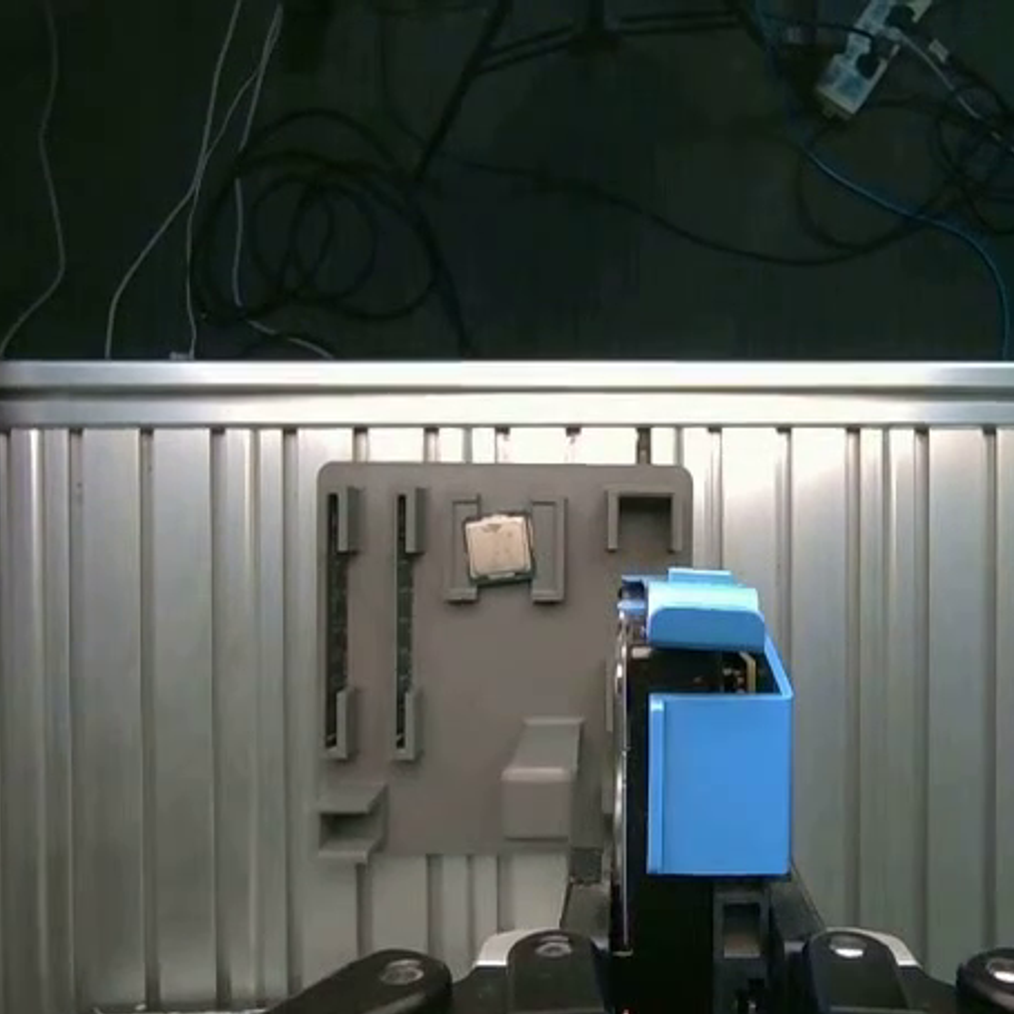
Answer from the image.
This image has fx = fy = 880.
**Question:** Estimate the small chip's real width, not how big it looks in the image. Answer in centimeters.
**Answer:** Approx. 3.5 centimeters.

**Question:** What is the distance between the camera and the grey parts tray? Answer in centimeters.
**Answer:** Approx. 47.9 centimeters.

